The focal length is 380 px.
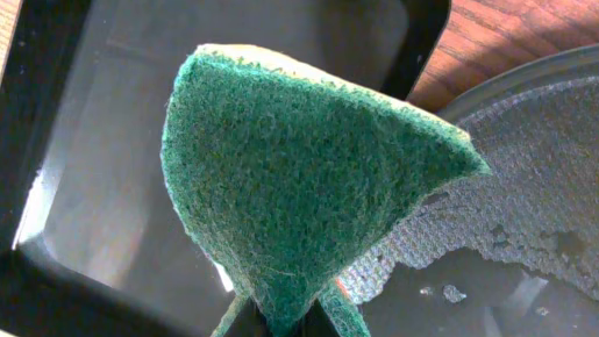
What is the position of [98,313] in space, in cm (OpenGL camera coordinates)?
(-13.4, -9.7, -24.1)

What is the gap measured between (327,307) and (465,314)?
0.625 feet

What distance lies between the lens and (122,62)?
220 millimetres

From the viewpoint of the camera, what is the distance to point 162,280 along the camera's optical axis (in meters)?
0.243

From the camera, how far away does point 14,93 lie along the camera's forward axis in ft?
0.622

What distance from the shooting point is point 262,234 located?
0.262 feet

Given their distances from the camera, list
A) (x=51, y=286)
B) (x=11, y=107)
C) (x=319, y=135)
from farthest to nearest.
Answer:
1. (x=51, y=286)
2. (x=11, y=107)
3. (x=319, y=135)

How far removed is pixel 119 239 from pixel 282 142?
0.204m

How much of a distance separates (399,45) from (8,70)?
0.203m

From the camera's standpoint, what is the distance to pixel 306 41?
0.707 feet

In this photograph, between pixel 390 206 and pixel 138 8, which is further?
pixel 138 8

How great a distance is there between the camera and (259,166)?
3.07 inches

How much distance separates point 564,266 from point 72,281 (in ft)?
1.032

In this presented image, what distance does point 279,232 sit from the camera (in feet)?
0.260

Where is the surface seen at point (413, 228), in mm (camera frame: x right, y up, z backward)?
(69, -37, -232)

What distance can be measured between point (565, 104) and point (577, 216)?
6.8 centimetres

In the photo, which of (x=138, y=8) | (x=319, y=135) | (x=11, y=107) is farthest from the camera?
(x=138, y=8)

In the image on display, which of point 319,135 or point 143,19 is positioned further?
point 143,19

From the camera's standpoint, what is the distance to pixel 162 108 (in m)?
0.224

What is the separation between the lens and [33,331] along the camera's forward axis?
0.209 metres

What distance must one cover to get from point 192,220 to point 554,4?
22.9 centimetres

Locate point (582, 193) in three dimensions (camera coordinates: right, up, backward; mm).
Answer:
(165, -15, -226)

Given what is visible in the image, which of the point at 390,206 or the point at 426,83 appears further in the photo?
the point at 426,83
